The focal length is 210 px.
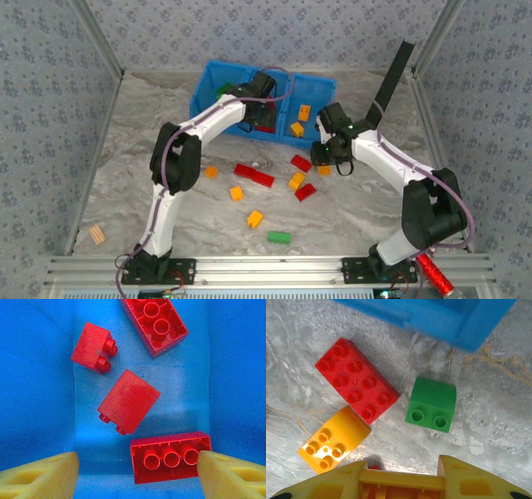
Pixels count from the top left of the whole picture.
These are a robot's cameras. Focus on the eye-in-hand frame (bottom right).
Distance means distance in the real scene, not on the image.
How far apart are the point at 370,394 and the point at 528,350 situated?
12.3 cm

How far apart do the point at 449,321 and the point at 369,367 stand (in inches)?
2.84

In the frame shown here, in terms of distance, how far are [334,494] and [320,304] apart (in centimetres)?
15.3

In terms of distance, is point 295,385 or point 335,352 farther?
point 295,385

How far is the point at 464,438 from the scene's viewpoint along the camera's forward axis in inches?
6.71

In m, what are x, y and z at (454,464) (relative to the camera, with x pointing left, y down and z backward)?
(-0.022, 0.026, -0.084)

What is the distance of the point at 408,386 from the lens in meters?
0.170

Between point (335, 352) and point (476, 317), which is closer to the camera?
point (476, 317)

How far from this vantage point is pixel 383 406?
15.7cm

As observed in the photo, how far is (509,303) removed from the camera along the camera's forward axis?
86mm

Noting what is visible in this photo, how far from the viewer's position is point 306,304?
17.0 centimetres

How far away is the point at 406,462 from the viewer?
18.1 cm

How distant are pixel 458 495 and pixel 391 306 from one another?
95 millimetres

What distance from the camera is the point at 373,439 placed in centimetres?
18.2

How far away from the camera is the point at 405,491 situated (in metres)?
0.079

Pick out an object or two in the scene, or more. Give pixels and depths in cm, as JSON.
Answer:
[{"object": "red lego", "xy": [357, 387], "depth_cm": 15.7}]

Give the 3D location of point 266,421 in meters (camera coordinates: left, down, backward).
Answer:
(0.127, 0.022, -0.195)

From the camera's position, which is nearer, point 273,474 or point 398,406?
point 398,406
